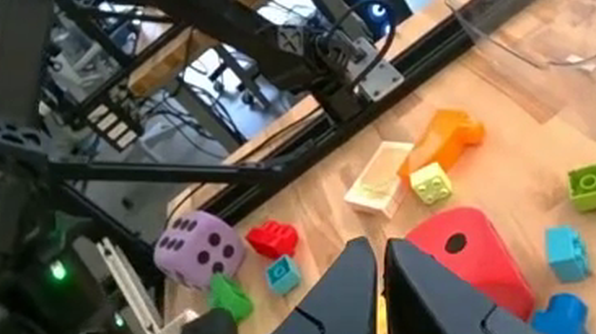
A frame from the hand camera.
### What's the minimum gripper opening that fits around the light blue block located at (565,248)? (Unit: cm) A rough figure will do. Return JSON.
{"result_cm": 3}

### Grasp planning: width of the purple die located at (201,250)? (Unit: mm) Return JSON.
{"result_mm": 101}

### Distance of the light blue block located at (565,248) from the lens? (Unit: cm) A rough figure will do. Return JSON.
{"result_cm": 40}

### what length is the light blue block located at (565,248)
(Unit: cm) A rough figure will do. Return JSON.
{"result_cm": 4}

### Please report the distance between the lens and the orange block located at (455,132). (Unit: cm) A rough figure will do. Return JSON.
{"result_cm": 57}

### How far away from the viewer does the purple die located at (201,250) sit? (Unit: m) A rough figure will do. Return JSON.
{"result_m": 0.64}

